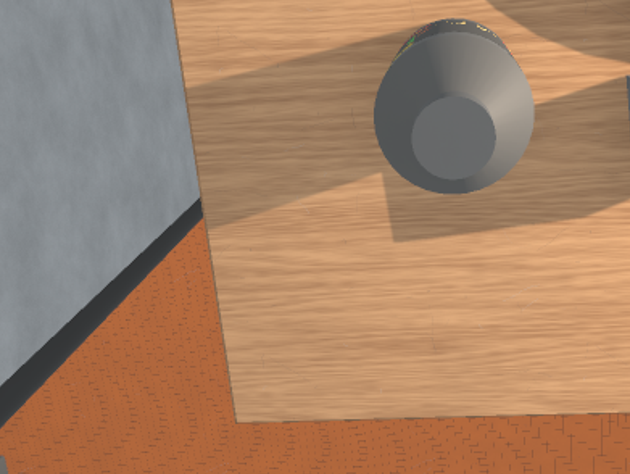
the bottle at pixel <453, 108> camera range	299 millimetres
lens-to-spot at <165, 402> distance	1493 millimetres
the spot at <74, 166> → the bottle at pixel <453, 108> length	554 millimetres
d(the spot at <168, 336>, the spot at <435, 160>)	1199 millimetres
